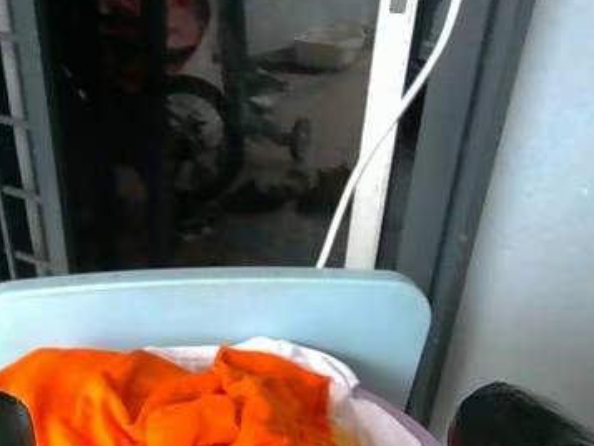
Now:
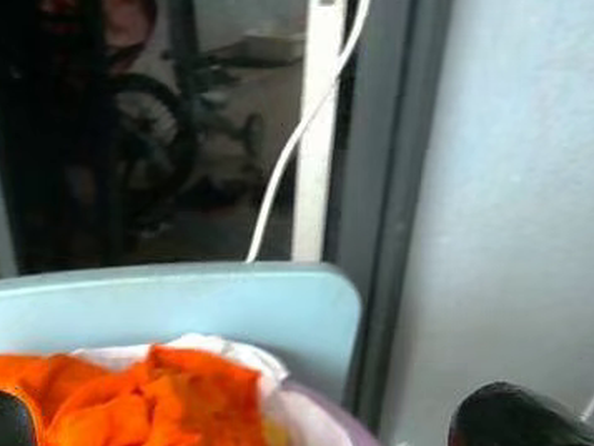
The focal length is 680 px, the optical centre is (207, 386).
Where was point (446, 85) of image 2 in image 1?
[519, 97]
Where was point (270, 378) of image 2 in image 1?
[341, 385]
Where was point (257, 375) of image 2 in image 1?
[327, 381]
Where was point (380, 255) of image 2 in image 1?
[440, 266]
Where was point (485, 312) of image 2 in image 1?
[544, 327]
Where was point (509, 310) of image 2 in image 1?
[570, 327]
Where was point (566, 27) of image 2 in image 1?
out of view
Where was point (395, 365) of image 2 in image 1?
[447, 377]
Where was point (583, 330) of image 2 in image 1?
out of view
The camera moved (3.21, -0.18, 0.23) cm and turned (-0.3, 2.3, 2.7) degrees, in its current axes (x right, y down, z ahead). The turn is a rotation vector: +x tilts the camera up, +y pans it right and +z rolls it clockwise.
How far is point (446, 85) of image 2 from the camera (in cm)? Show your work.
In image 1: (519, 97)
Lens distortion: small
Without the rotation = (519, 97) rotated by (0.3, -2.3, -2.7) degrees = (473, 84)
Parallax in x = 473 − 446 = 27 px
Pixels from centre = 473 − 207 = 266 px
Depth = (focal length × move right − pixels from centre × move ahead) / parallax = (680 × 3.21 − 266 × 0.23) / 27 = (2182.8 − 61.18) / 27 = 2121.62 / 27 = 78.6 cm
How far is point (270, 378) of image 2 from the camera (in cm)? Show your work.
In image 1: (341, 385)
Lens distortion: small
Without the rotation = (341, 385) rotated by (0.3, -2.3, -2.7) degrees = (313, 376)
Parallax in x = 313 − 270 = 43 px
Pixels from centre = 313 − 207 = 106 px
Depth = (focal length × move right − pixels from centre × move ahead) / parallax = (680 × 3.21 − 106 × 0.23) / 43 = (2182.8 − 24.38) / 43 = 2158.42 / 43 = 50.2 cm
